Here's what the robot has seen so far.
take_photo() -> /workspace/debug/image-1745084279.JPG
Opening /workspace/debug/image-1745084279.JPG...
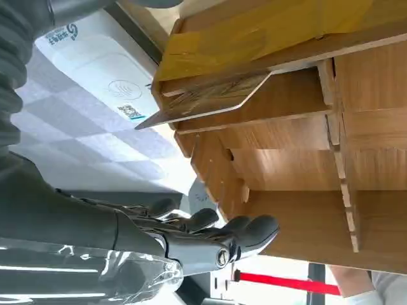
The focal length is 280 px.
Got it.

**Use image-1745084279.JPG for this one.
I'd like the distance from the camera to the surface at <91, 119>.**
roughly 226.7 centimeters

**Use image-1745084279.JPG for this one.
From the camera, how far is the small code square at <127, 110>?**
roughly 28.3 centimeters

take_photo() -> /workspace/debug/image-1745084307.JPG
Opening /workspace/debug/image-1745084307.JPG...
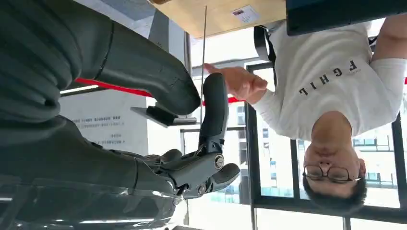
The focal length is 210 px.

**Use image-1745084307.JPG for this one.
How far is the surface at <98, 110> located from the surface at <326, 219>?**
roughly 415.4 centimeters

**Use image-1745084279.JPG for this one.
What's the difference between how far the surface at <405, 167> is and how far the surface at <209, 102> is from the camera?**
roughly 7.3 centimeters

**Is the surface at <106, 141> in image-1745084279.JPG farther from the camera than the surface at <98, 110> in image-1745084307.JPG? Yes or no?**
no

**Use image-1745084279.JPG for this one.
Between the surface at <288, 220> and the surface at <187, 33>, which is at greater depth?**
the surface at <288, 220>

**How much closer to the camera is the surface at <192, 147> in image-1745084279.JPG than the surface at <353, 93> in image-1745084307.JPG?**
50.7 centimeters

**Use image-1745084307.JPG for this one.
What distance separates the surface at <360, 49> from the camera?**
roughly 73.0 centimeters

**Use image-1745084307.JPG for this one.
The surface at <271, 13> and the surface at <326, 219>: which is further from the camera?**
the surface at <326, 219>

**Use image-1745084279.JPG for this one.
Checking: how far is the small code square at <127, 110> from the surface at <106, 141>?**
roughly 246.2 centimeters

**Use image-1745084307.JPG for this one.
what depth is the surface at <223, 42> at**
roughly 282.3 centimeters

